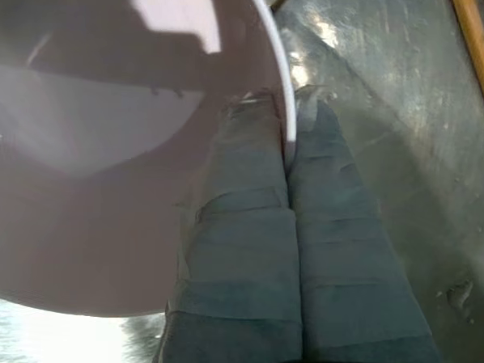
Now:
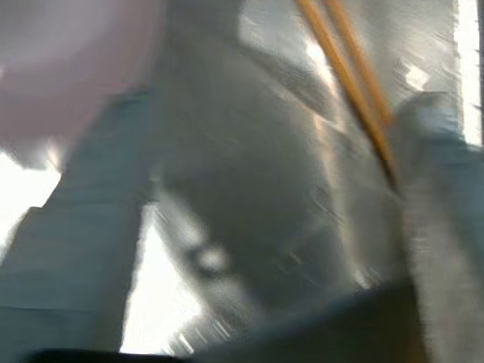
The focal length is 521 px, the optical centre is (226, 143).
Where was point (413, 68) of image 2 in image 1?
out of view
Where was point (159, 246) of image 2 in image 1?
hidden
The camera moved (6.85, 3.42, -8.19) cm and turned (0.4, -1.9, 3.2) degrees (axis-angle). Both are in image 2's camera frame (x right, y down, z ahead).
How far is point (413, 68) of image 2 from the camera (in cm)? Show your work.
Same point in image 1: out of view, so can't triangulate
Depth by eye ≈ 32.8 cm
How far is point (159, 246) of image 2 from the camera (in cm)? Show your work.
Same point in image 1: hidden, so can't triangulate
Depth by eye ≈ 31.2 cm
